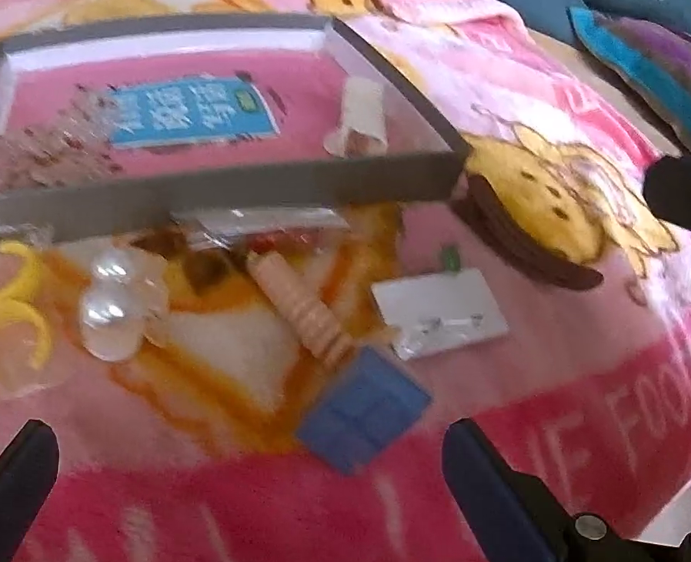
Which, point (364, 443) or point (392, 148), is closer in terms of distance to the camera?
point (364, 443)

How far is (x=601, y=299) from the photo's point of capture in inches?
10.78

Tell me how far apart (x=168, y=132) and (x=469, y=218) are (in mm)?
199

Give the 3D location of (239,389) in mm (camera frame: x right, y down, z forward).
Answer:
(-42, 44, 184)

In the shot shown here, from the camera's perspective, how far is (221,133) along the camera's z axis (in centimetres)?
29.1

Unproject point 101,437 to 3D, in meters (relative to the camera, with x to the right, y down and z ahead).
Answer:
(-0.090, 0.060, 0.154)

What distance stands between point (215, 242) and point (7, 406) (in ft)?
0.377

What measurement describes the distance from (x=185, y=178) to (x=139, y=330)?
0.252ft

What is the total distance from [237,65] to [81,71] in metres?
0.132

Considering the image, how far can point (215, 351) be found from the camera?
0.630ft

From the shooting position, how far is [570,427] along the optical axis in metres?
0.214

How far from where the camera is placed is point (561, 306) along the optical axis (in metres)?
0.262

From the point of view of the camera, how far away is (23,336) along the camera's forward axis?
0.159 m

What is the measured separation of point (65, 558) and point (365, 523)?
112mm

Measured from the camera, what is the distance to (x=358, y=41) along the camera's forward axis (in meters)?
0.376

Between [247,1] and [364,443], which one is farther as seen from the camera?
[247,1]

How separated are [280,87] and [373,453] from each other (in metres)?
0.288

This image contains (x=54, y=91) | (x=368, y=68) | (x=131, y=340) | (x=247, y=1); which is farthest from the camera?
(x=247, y=1)

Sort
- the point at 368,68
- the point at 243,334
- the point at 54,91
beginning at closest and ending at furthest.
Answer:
the point at 243,334, the point at 54,91, the point at 368,68

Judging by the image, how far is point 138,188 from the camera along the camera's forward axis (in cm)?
20.1

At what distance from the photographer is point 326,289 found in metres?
0.227

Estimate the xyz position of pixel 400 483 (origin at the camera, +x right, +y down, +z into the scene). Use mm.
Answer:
(25, 80, 179)

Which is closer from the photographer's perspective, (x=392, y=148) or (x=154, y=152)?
(x=154, y=152)
